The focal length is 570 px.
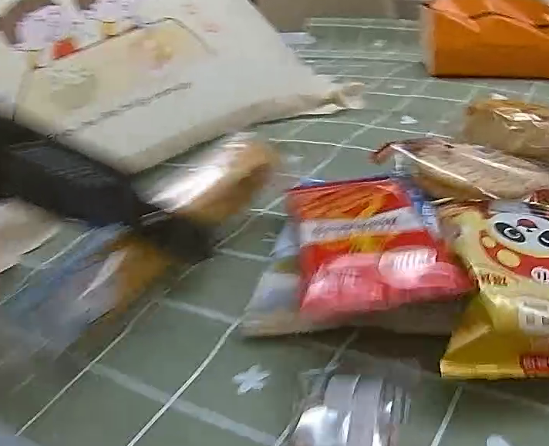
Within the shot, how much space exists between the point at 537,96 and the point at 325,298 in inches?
15.00

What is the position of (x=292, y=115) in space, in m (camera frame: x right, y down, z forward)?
(0.014, -0.092, 0.482)

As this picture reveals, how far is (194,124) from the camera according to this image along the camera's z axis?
0.428 metres

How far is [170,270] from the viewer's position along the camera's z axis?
0.291m

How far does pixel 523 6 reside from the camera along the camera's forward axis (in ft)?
1.723

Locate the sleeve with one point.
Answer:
(233, 170)

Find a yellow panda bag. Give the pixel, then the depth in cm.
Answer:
(545, 290), 19.1 cm

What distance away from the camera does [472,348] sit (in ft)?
0.603

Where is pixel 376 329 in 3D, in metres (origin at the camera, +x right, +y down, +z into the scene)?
(0.041, 0.042, 0.226)

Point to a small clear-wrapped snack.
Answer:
(345, 429)

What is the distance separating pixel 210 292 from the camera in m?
0.269

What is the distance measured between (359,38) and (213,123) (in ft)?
1.220

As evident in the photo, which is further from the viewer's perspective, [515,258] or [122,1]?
[122,1]

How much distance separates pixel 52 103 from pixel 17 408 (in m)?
0.230

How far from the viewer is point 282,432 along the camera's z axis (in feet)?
0.618

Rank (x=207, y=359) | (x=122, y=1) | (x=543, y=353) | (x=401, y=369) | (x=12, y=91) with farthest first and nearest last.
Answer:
(x=122, y=1) → (x=12, y=91) → (x=207, y=359) → (x=401, y=369) → (x=543, y=353)

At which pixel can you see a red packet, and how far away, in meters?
(372,251), 0.224 meters

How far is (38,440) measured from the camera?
0.200 metres

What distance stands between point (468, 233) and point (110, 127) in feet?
0.892

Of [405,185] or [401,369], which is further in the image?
[405,185]

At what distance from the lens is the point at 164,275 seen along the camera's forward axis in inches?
11.33
